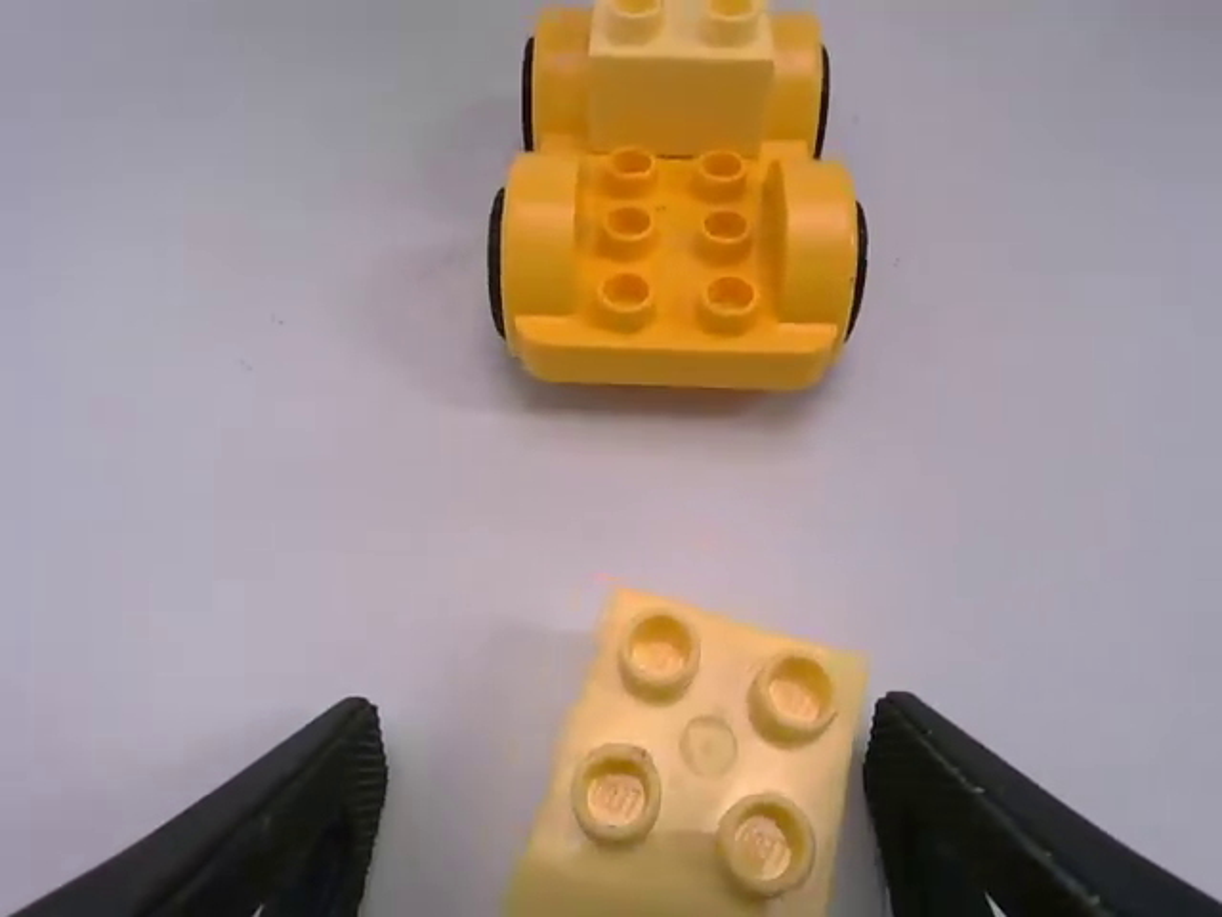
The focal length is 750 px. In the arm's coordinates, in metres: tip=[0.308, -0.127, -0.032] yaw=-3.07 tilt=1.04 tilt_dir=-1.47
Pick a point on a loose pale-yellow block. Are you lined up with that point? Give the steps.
Loose pale-yellow block: pixel (707, 746)
Where the gripper would land if it went straight down: (631, 736)
Gap right in the image ≈ 0.009 m
Gap up in the image ≈ -0.004 m
Image right, in the arm's axes = (cos(yaw), sin(yaw)) = (cos(-3.07), sin(-3.07)) = (-0.997, -0.072)
Image up, in the arm's axes = (-sin(yaw), cos(yaw)) = (0.072, -0.997)
Move = gap right · image right + gap up · image up = 0.009 · (-0.997, -0.072) + (-0.004) · (0.072, -0.997) = (-0.009, 0.003) m
Target = tip + move = (0.308, -0.127) + (-0.009, 0.003) = (0.299, -0.124) m
Length of the move = √((-0.009)² + 0.003²) = 0.009 m
Lined up (within 0.02 m)? 0.009 < 0.02, so yes
